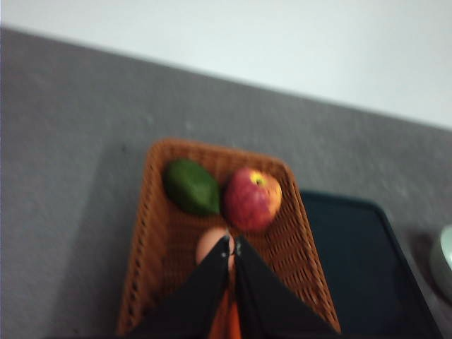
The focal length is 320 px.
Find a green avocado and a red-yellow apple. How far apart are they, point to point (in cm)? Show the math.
Green avocado: at (192, 188), depth ≈ 37.4 cm
Red-yellow apple: at (251, 198), depth ≈ 36.8 cm
Difference in the image plane ≈ 7.0 cm
Depth difference = 37.4 − 36.8 = 0.6 cm
Straight-line distance = √(difference in the image plane² + depth difference²) = √(7.0² + 0.6²) = 7.0 cm
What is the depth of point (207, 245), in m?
0.340
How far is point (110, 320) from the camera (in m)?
0.309
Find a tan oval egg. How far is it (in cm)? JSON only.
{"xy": [210, 236], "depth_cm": 34.8}
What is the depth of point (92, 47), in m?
0.629
